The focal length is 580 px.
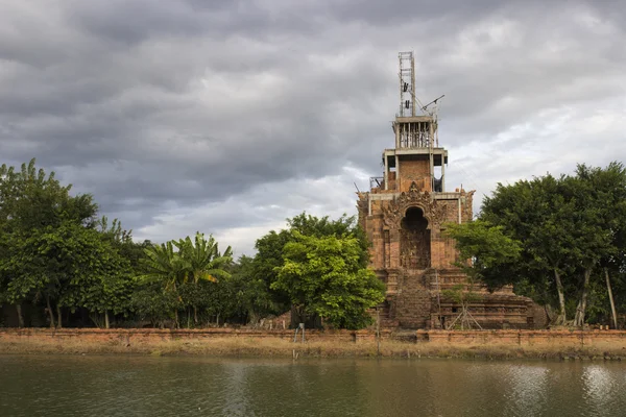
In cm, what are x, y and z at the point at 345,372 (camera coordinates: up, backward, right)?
(-718, -2541, 144)

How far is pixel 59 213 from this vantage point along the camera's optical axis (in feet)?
126

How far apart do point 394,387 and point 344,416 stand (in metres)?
4.87

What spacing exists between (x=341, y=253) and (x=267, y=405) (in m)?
14.8

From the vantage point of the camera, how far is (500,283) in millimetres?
37344

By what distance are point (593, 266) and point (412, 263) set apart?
18.9 meters

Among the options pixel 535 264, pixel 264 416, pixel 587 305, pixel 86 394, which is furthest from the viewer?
pixel 587 305

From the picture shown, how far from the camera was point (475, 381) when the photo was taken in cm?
2292

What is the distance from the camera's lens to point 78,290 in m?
37.0

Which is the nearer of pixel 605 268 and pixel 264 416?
pixel 264 416

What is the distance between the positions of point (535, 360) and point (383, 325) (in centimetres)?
1203

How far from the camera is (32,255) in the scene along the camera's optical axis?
35.3 m

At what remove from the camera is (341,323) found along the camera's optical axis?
33.3 meters

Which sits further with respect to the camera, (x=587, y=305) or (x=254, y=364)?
(x=587, y=305)

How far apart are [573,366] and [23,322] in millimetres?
35581

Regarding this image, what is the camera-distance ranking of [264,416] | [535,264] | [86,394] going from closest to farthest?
[264,416] < [86,394] < [535,264]

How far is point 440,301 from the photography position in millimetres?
42406

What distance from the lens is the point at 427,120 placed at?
2223 inches

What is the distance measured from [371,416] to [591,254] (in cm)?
2152

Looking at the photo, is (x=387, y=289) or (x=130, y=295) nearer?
(x=130, y=295)

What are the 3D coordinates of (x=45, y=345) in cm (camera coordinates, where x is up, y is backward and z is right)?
(-811, -3438, -1582)

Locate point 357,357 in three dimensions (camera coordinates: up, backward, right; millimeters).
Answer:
(-7964, -31156, 2375)

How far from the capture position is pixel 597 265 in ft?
117
